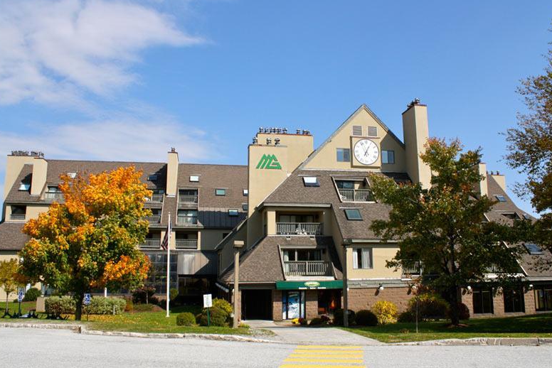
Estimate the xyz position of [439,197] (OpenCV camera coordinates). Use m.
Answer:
(7.27, 0.62, 21.69)

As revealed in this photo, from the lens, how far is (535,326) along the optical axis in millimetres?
21815

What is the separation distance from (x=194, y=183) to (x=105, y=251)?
2693 centimetres

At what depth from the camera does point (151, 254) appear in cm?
4400

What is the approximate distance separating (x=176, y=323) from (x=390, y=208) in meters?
16.6

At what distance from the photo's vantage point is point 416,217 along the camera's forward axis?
22065 mm

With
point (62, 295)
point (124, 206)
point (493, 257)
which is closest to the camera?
point (493, 257)

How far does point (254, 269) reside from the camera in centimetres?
2909

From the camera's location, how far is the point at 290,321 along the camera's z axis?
93.9 feet

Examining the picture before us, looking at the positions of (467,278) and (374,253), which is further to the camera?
(374,253)

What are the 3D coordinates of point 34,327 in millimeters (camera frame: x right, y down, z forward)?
(-9080, 5417, 18349)

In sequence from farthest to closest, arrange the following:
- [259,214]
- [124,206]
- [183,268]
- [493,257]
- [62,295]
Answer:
1. [183,268]
2. [259,214]
3. [62,295]
4. [124,206]
5. [493,257]

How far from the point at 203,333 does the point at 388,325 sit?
12.4m

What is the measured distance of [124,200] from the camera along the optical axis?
25.1 m

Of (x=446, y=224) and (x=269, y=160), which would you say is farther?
(x=269, y=160)

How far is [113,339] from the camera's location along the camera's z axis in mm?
15438

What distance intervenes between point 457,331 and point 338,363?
10049 mm

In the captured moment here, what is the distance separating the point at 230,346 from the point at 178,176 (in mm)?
38105

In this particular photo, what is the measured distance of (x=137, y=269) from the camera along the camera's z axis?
83.5 feet

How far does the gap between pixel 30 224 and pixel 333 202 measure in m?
18.5

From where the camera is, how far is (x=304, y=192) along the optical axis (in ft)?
111

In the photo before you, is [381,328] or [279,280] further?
[279,280]

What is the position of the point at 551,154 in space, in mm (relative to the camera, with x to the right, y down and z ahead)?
(13079, -1400, 23225)
